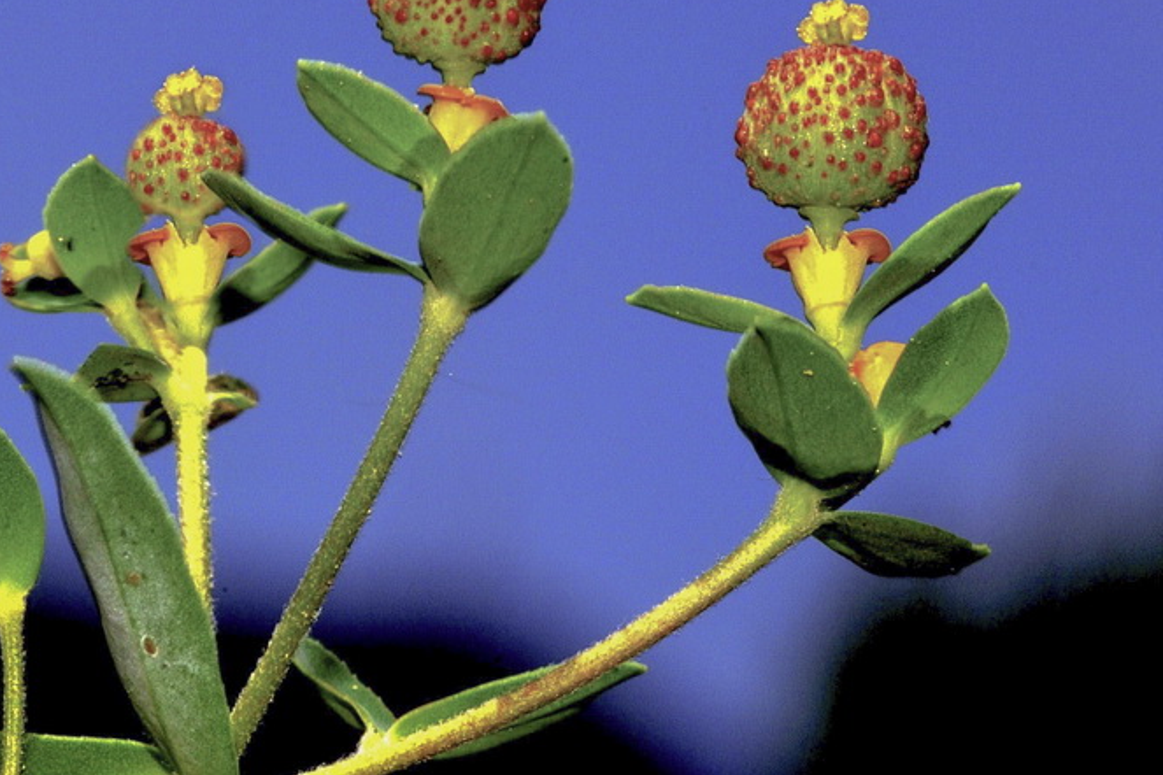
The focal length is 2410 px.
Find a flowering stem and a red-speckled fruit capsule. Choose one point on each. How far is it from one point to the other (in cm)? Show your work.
Flowering stem: at (351, 509), depth ~ 6.5 cm
Red-speckled fruit capsule: at (832, 121), depth ~ 6.7 cm
Offset across the image ~ 1.7 cm
Depth offset = 6.7 - 6.5 = 0.2 cm
Straight-line distance = sqrt(offset across the image**2 + depth offset**2) = sqrt(1.7**2 + 0.2**2) = 1.7 cm
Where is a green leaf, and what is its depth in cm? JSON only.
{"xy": [137, 583], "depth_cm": 6.1}
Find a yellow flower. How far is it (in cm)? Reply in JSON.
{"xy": [827, 272], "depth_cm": 6.9}
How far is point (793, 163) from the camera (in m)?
0.068
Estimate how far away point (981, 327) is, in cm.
6.6
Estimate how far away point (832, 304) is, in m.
0.068
